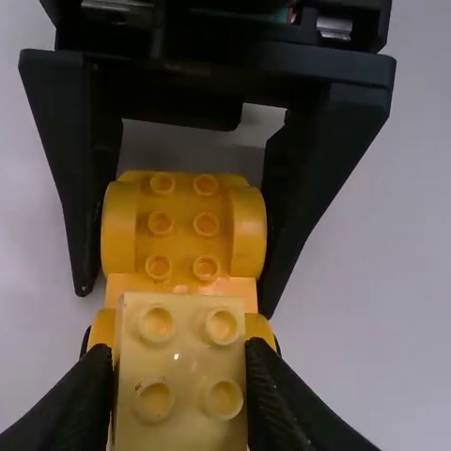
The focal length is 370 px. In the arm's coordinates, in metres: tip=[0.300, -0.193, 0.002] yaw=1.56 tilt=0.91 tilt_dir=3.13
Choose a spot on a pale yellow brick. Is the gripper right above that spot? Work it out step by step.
Pale yellow brick: at (183, 369)
Going straight down, the gripper lands at: (179, 362)
Gap right in the image ≈ 0.001 m
Gap up in the image ≈ -0.002 m
Image right, in the arm's axes = (cos(yaw), sin(yaw)) = (cos(1.56), sin(1.56)) = (0.011, 1.000)
Image up, in the arm's axes = (-sin(yaw), cos(yaw)) = (-1.000, 0.011)
Move = gap right × image right + gap up × image up = 0.001 × (0.011, 1.000) + (-0.002) × (-1.000, 0.011) = (0.002, 0.001) m
New position = tip + move = (0.300, -0.193) + (0.002, 0.001) = (0.302, -0.192) m
Distance to move = √(0.002² + 0.001²) = 0.002 m
Lined up (within 0.02 m)? 0.002 < 0.02, so yes
